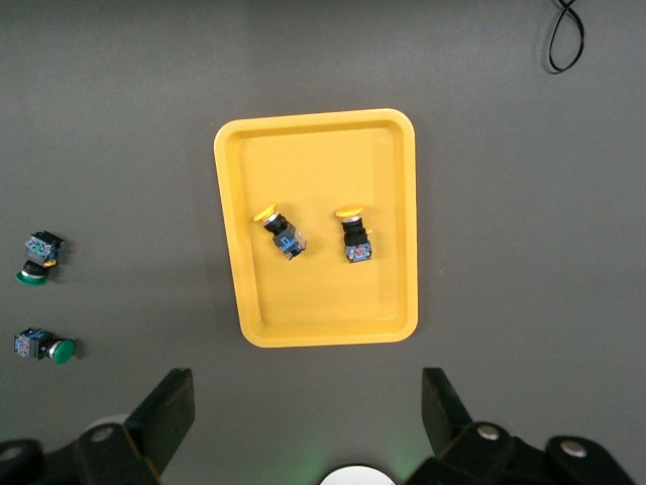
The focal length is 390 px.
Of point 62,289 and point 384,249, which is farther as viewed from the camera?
point 62,289

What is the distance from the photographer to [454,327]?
60.6cm

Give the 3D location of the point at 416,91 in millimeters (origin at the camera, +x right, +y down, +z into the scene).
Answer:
(120, -202, 514)

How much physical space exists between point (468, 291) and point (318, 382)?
0.929ft

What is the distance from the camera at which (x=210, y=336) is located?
633mm

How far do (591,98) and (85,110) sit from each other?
2.254 feet

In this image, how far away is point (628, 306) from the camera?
581mm

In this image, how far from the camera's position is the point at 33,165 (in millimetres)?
569

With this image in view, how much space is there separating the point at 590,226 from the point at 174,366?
0.680 meters

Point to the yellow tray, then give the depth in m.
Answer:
(323, 303), 0.605 m

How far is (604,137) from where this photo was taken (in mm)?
518

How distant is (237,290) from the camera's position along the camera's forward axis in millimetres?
579

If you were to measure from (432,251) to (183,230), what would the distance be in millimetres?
372

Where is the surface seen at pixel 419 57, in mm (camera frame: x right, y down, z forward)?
(121, -242, 503)

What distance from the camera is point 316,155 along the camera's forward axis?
1.777 feet

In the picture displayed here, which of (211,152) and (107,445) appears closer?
(107,445)

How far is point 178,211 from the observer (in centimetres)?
57.8

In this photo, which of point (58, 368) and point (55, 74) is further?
point (58, 368)
